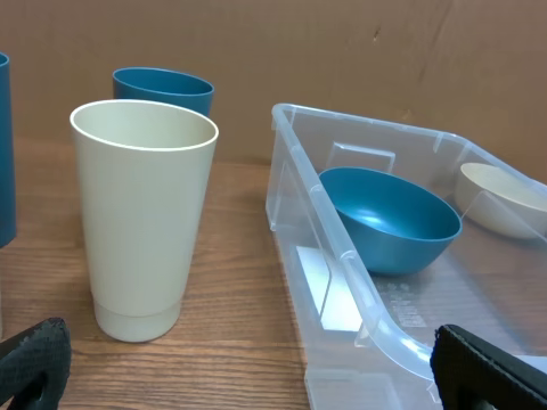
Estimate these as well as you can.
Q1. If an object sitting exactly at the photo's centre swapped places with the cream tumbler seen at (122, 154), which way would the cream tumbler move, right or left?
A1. Right

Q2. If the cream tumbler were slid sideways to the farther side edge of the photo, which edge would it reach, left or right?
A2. Right

